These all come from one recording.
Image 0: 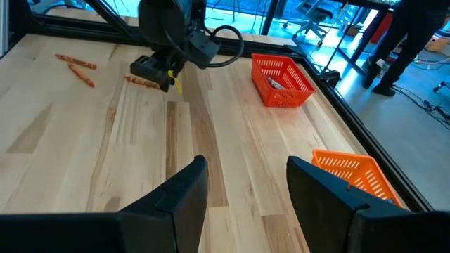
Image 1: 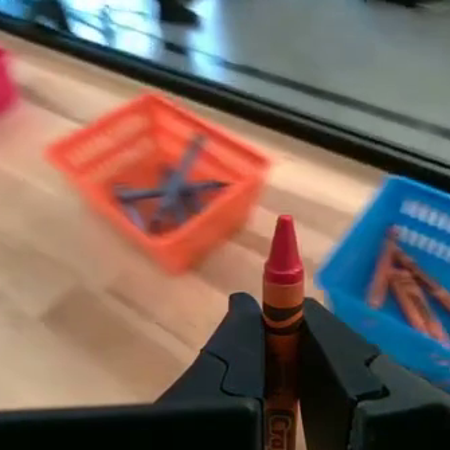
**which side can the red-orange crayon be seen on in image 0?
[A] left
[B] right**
A

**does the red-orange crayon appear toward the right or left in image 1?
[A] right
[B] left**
A

